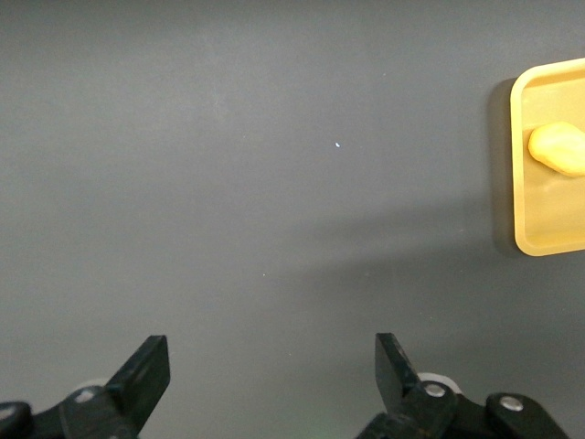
tray visible?
Answer: yes
How far does the spot at column 563, row 319 lie from the point of view of this shot?
Answer: About 57.1 cm from the camera.
Estimate, in the real 3D scene, the distance from the spot at column 295, row 352 to the spot at column 419, row 213.
Answer: Somewhere around 30.0 cm.
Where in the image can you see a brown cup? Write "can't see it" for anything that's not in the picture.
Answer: can't see it
